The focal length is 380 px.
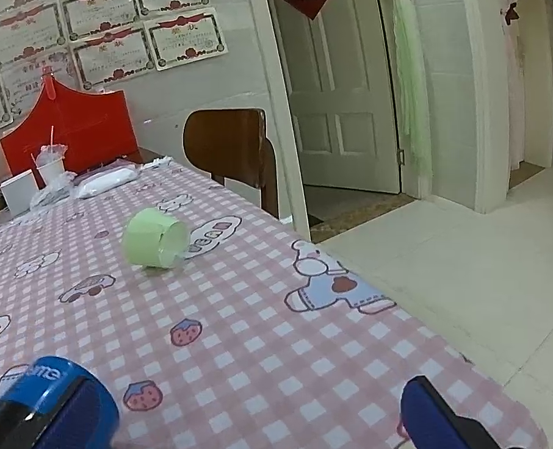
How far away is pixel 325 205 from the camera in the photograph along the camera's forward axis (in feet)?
7.610

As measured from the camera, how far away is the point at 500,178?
1.897 meters

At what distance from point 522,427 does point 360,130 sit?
2.229m

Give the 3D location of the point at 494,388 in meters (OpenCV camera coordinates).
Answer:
(0.130, 0.090, 0.179)

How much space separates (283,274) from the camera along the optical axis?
0.328 m

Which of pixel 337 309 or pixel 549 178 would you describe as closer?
pixel 337 309

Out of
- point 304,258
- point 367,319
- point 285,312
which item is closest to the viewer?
point 367,319

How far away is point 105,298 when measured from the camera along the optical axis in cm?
34.0

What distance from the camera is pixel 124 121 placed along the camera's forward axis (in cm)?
107.2

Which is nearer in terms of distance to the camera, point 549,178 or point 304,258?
point 304,258

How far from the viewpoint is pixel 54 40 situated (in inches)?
40.56

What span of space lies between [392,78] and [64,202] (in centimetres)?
183.3

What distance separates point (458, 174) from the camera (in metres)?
1.977

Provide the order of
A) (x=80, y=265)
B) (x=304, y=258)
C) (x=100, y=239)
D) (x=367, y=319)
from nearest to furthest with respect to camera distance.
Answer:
(x=367, y=319) < (x=304, y=258) < (x=80, y=265) < (x=100, y=239)

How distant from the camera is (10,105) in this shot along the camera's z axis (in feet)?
3.329

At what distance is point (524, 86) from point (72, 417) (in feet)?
10.346

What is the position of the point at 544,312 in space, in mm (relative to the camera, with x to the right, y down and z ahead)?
(1047, 295, 1162)

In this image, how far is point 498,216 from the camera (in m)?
1.881

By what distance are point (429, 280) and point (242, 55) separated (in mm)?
1185

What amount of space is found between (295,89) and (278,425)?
238.7 cm

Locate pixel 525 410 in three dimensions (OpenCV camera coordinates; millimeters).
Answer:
(143, 97, 159)

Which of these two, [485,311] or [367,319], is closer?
[367,319]

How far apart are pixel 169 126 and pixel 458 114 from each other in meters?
1.478
